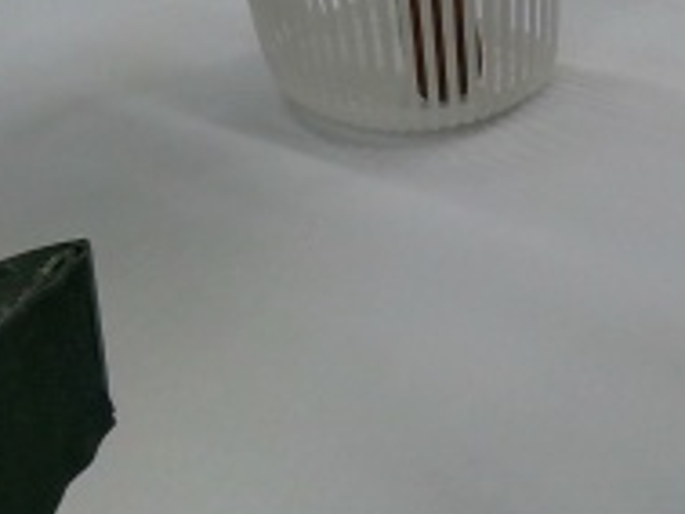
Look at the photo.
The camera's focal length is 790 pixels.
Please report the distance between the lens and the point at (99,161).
I'd say 12.9 inches.
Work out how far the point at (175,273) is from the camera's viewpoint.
It's about 10.3 inches away.
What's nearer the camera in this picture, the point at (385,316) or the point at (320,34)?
The point at (385,316) sits closer.
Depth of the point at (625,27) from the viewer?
Close to 13.2 inches.
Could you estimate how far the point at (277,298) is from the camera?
It's about 9.6 inches away.
